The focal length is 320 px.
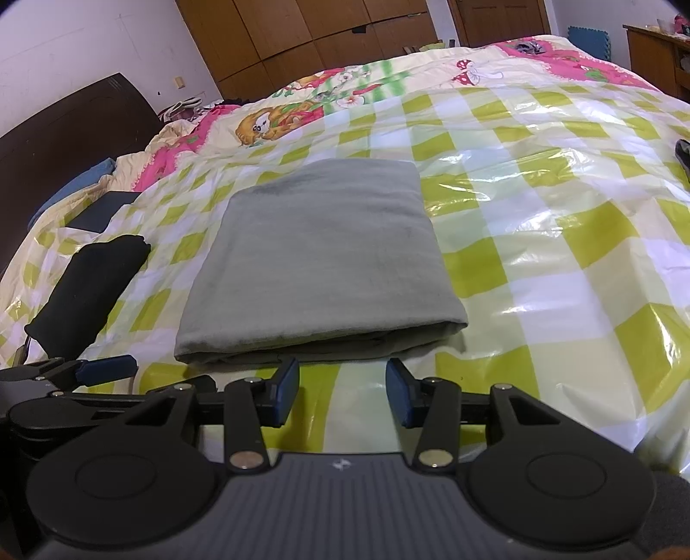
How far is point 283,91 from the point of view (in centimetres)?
100.8

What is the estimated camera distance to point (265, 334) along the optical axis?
0.598 ft

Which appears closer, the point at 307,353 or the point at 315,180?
the point at 307,353

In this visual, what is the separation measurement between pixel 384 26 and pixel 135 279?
2.21 metres

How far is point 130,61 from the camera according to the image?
1.21 m

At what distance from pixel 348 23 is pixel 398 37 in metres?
0.35

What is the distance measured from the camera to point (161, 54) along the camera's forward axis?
144.7 cm

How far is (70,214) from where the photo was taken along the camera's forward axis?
0.67 m

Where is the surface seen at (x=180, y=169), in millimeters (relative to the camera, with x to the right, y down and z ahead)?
(-413, -314, 726)

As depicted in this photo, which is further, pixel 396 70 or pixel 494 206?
pixel 396 70

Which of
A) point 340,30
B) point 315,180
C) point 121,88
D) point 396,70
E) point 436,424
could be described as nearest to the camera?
point 436,424

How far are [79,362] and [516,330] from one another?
0.956ft

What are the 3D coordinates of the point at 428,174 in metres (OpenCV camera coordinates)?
(0.096, -0.122, 0.319)

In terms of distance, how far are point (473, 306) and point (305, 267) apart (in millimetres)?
120

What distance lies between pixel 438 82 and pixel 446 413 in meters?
0.72

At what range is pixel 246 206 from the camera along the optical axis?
302 mm

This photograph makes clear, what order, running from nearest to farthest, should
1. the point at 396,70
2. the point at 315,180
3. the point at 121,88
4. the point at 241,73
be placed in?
1. the point at 315,180
2. the point at 396,70
3. the point at 121,88
4. the point at 241,73

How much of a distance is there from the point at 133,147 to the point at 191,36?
142.5 centimetres

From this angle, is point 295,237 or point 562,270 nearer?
point 562,270

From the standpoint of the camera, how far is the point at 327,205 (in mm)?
281

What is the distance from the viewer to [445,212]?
27.1cm

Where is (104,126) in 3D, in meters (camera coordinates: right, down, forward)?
(-1.042, -0.728, 1.007)

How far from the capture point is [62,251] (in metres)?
0.58
